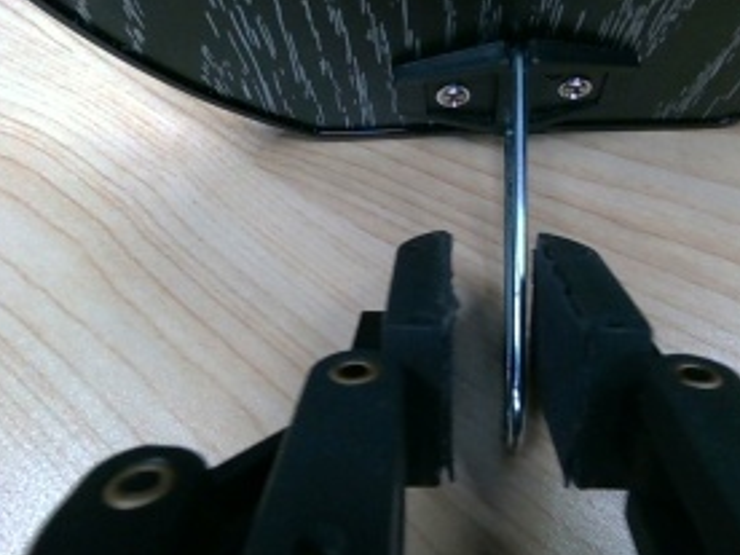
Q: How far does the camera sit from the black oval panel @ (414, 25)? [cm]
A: 10.1 cm
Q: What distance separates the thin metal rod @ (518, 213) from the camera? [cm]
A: 9.6 cm
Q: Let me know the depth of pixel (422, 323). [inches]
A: 2.8 in
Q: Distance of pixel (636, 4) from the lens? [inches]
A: 3.7 in
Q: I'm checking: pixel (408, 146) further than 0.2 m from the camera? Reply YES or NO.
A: NO
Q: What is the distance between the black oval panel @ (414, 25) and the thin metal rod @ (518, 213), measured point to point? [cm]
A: 3.8 cm
